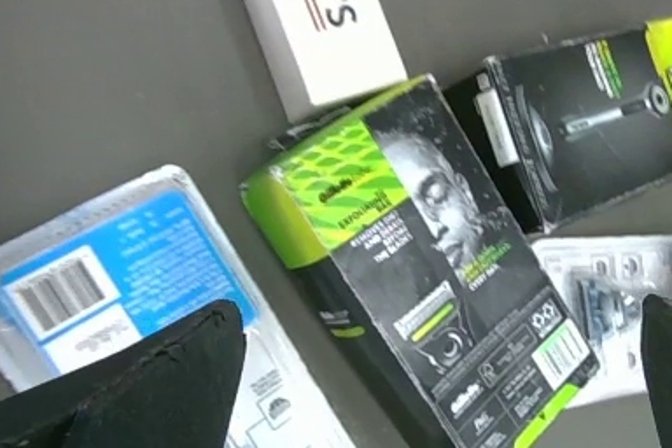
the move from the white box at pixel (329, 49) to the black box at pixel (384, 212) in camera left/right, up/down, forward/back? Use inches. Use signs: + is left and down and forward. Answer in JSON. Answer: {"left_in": -1.1, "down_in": 3.1, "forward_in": -0.9}
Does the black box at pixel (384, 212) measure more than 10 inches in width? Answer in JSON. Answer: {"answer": false}
